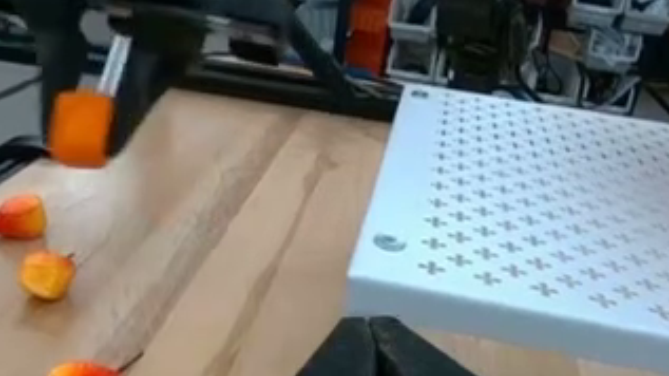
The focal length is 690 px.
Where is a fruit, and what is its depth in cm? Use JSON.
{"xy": [49, 267], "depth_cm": 38.8}
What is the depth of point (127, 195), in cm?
52.9
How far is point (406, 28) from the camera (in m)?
2.66
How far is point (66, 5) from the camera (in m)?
0.34
